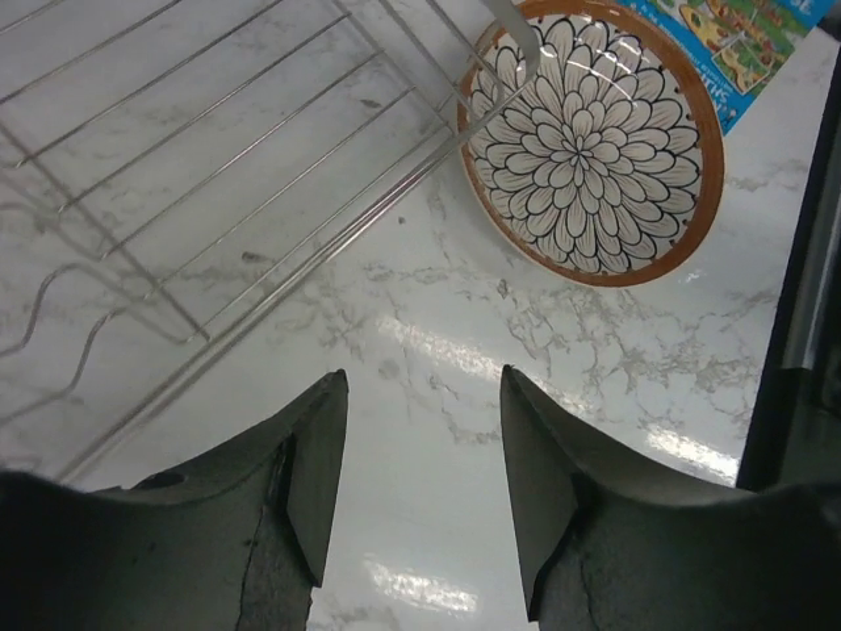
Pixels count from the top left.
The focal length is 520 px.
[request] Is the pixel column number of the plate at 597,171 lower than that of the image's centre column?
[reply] no
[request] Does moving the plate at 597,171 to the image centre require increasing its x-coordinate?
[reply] no
